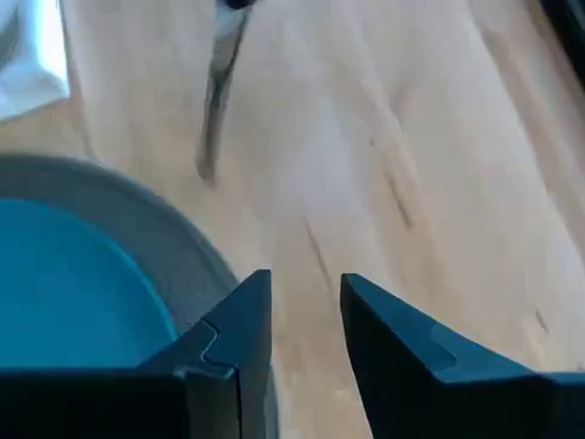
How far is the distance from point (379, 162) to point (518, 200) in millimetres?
99

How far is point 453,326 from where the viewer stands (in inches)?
10.28

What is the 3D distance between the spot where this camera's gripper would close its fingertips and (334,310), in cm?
15.5

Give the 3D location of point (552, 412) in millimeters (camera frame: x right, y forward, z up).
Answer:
(25, 39, -19)

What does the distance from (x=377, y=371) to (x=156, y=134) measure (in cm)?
24.5

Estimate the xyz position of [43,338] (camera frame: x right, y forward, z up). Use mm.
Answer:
(-157, 240, -75)

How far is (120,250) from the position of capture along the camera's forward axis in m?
0.250

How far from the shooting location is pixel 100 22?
294 millimetres

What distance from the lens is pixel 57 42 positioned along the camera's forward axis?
0.888ft

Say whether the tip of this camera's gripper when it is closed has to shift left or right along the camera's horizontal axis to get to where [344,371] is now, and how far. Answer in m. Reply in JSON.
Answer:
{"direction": "right", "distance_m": 0.027}

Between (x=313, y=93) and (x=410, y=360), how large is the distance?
252 millimetres

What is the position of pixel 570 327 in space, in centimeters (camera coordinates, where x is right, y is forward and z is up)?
(18.2, 26.5, -7.1)

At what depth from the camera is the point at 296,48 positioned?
0.977 ft

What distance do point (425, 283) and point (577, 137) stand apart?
0.517 feet

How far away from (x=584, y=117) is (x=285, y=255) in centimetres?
24.1

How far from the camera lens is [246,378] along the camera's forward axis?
62mm

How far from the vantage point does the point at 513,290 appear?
0.879 ft

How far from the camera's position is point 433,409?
60 millimetres

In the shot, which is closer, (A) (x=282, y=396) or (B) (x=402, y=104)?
(A) (x=282, y=396)

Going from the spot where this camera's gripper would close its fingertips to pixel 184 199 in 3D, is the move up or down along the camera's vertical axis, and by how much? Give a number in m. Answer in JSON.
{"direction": "up", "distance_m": 0.033}

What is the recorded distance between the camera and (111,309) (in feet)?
0.799

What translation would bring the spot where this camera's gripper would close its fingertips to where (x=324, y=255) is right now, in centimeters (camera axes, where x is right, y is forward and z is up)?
(1.6, 15.6, -0.5)

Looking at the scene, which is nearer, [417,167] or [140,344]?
[140,344]

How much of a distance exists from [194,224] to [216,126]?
73mm
